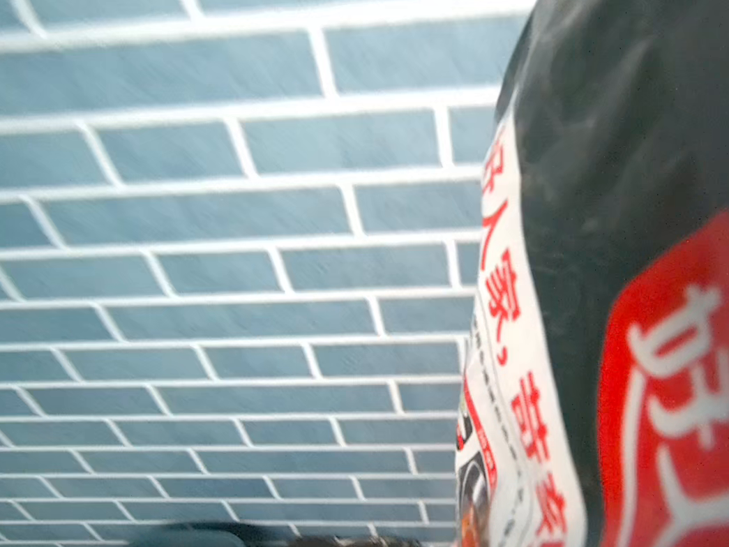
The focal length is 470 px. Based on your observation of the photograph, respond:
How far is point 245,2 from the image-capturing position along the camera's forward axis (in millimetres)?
281

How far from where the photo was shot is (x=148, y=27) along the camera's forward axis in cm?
30.1

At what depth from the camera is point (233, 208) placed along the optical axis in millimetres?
352

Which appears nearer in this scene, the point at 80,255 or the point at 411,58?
the point at 411,58

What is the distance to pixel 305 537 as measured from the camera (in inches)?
22.08

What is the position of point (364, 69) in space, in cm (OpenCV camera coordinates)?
(0.4, -10.5, 28.1)

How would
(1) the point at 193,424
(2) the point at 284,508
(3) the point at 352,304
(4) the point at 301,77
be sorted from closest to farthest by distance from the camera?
(4) the point at 301,77 < (3) the point at 352,304 < (1) the point at 193,424 < (2) the point at 284,508

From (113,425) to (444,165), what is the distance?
41.6cm

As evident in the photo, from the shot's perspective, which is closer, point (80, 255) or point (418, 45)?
point (418, 45)

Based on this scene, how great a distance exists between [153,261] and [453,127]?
0.797ft

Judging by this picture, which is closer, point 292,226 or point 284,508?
point 292,226

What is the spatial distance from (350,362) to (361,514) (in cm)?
21.0

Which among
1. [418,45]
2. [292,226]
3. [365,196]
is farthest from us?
[292,226]

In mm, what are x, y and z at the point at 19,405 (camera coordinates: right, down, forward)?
(-312, 119, 527)

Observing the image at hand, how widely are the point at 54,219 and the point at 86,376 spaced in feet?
0.511

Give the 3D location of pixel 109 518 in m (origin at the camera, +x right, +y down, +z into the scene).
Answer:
(-0.287, 0.269, 0.616)

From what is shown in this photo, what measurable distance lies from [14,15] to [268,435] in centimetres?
33.2

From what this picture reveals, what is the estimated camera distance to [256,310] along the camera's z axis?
0.400 meters

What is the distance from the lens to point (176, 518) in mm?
592

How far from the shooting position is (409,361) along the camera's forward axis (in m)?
0.388

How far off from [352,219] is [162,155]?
0.121 m

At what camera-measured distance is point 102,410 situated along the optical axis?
51.0 centimetres

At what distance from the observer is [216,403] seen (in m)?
0.472
